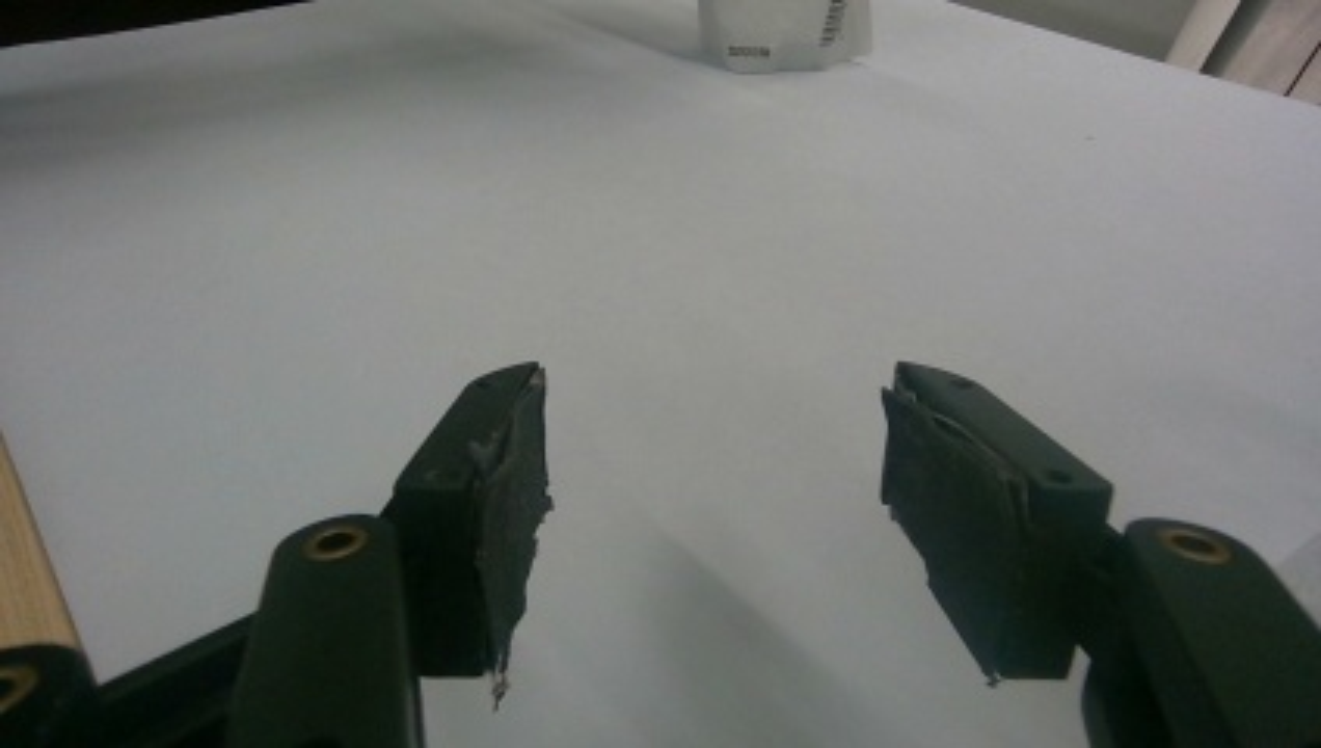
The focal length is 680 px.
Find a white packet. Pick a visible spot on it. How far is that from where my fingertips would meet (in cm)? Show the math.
Where the fingertips would meet: pixel (713, 412), depth ≈ 11.2 cm
White packet: pixel (767, 35), depth ≈ 31.7 cm
Ahead = object depth - fingertip depth = 31.7 - 11.2 = 20.5 cm
Right of the fingertips ≈ 4.2 cm
Down from the fingertips ≈ -16.5 cm
Total distance = sqrt(ahead^2 + right^2 + down^2) = sqrt(20.5^2 + 4.2^2 + (-16.5)^2) = 26.6 cm
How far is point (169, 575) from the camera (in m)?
0.137
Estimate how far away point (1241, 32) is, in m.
1.813
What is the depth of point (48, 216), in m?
0.221
